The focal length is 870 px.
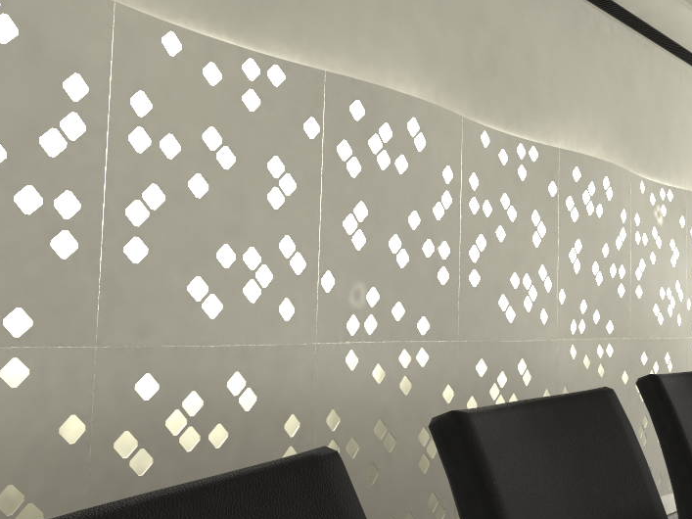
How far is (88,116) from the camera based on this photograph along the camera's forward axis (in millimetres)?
1578

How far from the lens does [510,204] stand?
273cm

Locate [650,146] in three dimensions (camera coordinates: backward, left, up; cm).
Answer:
(-373, -130, 48)

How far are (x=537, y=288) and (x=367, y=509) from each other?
102 centimetres

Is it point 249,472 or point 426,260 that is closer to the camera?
point 249,472

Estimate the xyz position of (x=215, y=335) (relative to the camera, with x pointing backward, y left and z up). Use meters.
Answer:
(-1.78, 0.27, -0.16)

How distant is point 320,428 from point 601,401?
41.8 inches

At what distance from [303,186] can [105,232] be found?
551mm

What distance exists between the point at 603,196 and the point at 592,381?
67 cm

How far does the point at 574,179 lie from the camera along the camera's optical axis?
3034mm

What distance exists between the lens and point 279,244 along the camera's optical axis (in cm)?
204

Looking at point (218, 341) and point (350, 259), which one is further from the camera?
point (350, 259)

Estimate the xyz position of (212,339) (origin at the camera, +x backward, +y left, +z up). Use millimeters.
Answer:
(-1773, 272, -163)

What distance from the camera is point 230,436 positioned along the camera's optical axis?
182cm

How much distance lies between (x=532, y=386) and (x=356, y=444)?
2.60ft

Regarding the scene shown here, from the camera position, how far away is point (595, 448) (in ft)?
3.36

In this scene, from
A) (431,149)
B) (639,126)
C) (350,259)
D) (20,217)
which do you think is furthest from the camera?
(639,126)

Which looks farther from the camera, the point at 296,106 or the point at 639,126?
the point at 639,126

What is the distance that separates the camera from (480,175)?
2.60 meters

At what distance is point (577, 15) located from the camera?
10.6ft

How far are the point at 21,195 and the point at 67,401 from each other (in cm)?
38

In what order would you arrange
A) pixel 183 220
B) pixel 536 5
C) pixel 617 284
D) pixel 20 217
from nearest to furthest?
pixel 20 217
pixel 183 220
pixel 536 5
pixel 617 284

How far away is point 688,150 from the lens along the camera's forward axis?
160 inches
